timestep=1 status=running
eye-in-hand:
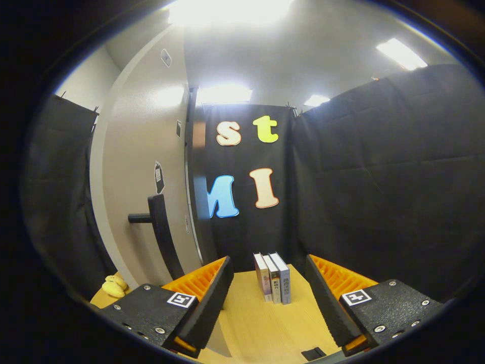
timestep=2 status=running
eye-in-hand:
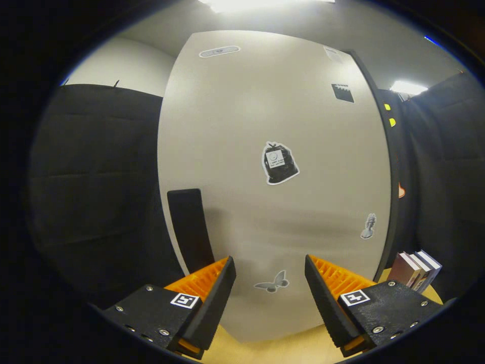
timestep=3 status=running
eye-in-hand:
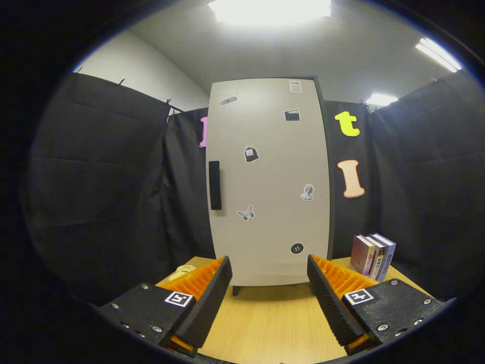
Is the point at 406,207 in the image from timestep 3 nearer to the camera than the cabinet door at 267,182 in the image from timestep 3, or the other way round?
cabinet door at 267,182 in the image from timestep 3
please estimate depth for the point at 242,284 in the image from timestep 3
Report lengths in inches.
16.0
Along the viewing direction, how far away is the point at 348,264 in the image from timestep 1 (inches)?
27.5
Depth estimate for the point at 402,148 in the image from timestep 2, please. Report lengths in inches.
26.1
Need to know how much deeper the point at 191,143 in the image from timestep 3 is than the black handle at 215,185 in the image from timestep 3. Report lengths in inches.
35.3
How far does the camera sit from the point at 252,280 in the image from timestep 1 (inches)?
26.6
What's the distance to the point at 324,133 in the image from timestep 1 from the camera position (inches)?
37.9
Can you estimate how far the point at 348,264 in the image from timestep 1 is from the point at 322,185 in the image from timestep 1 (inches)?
23.9
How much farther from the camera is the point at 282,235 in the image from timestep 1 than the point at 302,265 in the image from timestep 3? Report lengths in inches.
27.9
